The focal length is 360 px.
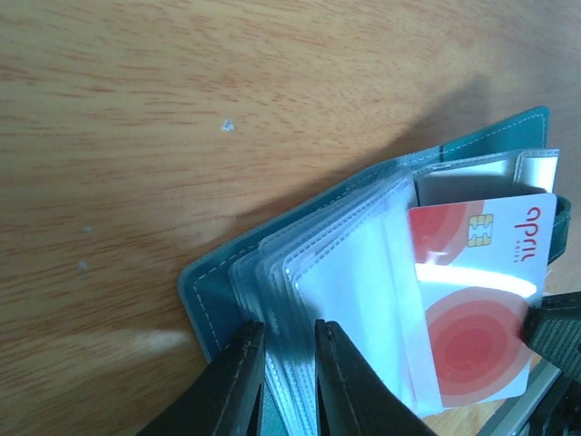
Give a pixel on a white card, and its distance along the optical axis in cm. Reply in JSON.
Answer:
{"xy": [481, 300], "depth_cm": 12.5}

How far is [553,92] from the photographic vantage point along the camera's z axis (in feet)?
0.730

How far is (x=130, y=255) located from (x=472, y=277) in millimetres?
108

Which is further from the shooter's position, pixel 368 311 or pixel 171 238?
pixel 368 311

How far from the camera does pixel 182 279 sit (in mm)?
84

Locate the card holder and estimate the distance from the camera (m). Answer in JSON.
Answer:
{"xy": [204, 290], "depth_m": 0.086}

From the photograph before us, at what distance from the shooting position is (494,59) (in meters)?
0.166

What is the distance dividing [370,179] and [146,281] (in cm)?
7.6

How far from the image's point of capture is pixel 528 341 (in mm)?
130

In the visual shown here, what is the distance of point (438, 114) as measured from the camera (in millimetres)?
144

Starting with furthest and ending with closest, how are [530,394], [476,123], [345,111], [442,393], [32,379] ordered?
[530,394]
[476,123]
[442,393]
[345,111]
[32,379]

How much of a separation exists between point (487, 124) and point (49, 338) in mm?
190

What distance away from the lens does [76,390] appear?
0.074m

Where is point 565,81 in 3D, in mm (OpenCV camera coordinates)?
(184, -89, 234)

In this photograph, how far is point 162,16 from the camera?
0.073m

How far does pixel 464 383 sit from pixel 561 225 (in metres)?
0.078

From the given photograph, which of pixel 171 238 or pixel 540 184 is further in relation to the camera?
pixel 540 184

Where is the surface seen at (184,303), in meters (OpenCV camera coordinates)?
(-0.025, 0.021, 0.085)

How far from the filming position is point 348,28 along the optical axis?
10.5 centimetres
